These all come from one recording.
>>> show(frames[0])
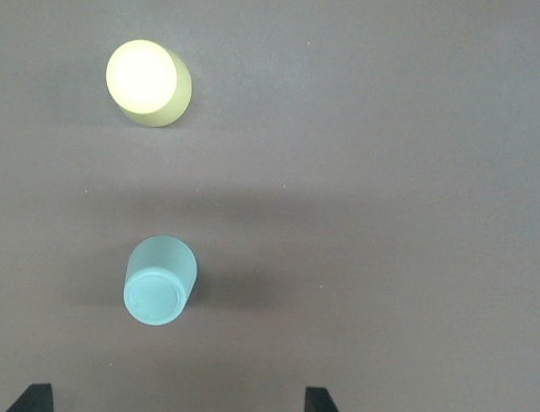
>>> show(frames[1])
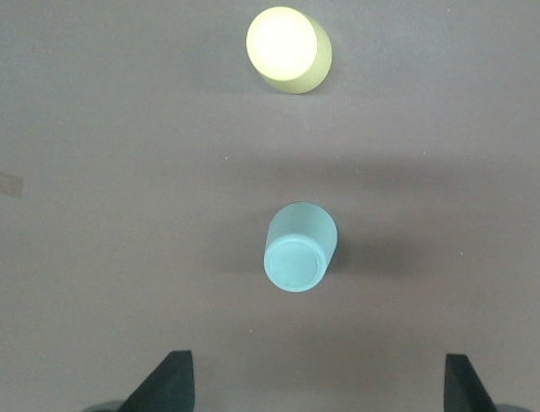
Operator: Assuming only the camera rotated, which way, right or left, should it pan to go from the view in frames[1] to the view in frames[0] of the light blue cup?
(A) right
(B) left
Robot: (A) right
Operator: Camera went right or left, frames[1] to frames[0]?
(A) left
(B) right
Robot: (B) right
